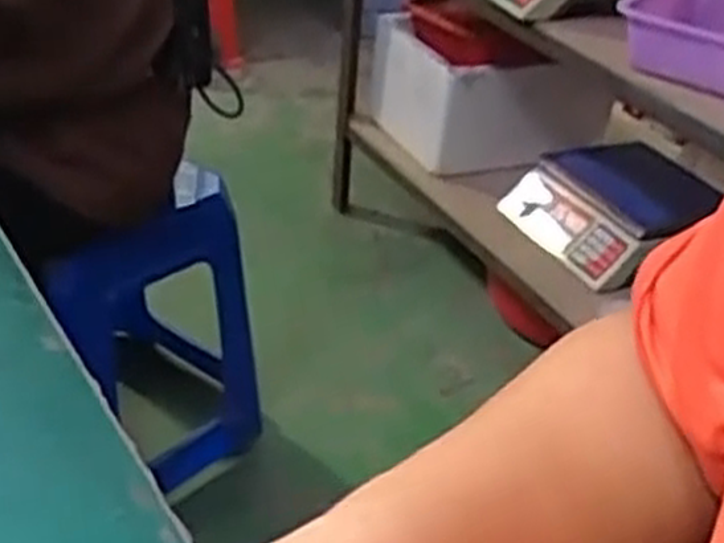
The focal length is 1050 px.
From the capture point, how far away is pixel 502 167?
171.8 cm

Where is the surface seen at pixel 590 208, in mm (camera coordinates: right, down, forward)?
(333, -91, 1510)

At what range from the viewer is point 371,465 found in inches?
63.04

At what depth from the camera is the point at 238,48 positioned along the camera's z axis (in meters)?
2.32

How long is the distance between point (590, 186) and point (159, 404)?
713 mm

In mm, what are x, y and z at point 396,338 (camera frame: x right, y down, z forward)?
(56, 108, 1693)

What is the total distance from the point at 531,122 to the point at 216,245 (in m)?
0.64

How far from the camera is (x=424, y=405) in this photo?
1.66 m

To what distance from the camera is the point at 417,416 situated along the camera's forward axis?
1657mm

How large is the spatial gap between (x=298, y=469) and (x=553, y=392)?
1197 millimetres

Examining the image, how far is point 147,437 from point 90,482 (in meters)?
1.10

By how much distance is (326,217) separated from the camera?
1.88 metres

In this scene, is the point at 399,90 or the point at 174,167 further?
the point at 399,90

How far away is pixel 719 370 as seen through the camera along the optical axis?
312mm

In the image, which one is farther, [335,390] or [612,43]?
[335,390]

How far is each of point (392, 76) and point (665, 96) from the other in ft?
2.05

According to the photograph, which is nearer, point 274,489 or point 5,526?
point 5,526

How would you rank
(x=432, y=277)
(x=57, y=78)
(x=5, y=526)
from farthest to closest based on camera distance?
1. (x=432, y=277)
2. (x=57, y=78)
3. (x=5, y=526)

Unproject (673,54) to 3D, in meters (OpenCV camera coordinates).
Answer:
(0.352, -0.245, 1.171)

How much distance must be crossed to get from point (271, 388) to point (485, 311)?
449mm

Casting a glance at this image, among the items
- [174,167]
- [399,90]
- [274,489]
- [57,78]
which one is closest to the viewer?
[57,78]

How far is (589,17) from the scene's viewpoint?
127.2cm

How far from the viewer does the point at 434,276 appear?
6.108 ft
